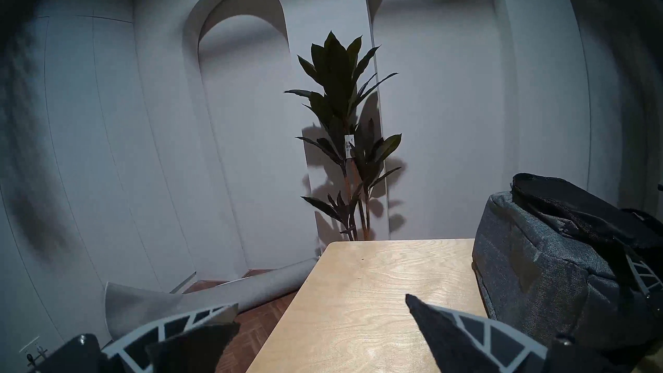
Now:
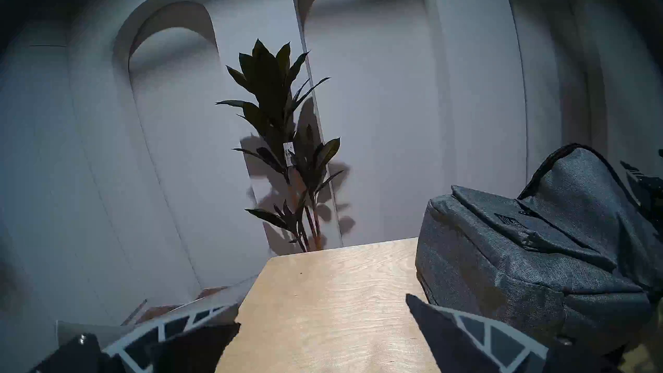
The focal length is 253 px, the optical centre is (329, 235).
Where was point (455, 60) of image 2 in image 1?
[524, 66]
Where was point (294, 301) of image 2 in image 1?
[358, 283]
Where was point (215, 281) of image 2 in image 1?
[262, 263]
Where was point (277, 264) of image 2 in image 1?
[338, 248]
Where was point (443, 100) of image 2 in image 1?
[510, 105]
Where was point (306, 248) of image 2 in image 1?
[354, 241]
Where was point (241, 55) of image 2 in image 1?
[313, 46]
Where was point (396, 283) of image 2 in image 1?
[460, 278]
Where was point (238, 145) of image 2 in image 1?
[300, 134]
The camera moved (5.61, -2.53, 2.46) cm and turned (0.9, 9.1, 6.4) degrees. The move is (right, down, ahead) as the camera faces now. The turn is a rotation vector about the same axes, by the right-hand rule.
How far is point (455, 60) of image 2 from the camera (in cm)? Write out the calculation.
Same point in image 1: (524, 66)
Lens distortion: too large to triangulate
Depth by eye ~ 129.2 cm
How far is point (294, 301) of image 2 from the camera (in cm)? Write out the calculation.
Same point in image 1: (358, 283)
Lens distortion: small
Corrected for the turn = (358, 283) rotated by (-0.9, -9.1, -6.4) degrees = (323, 285)
Parallax in x = 323 - 294 = 29 px
Pixels from centre = 323 - 329 = -6 px
Depth = (focal length * move right - pixels from centre * move ahead) / parallax = (253 * 5.61 - (-6) * 2.46) / 29 = (1419.33 - (-14.76)) / 29 = 1434.09 / 29 = 49.5 cm
